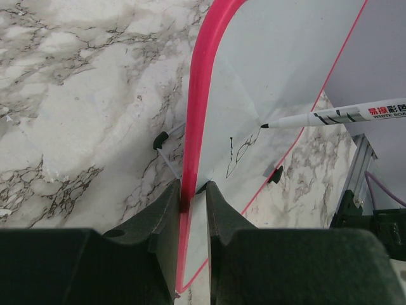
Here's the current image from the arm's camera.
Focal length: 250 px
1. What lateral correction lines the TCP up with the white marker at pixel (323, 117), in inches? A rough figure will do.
About 3 in right, I think.
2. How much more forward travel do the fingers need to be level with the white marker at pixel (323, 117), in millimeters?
About 36 mm, forward only.
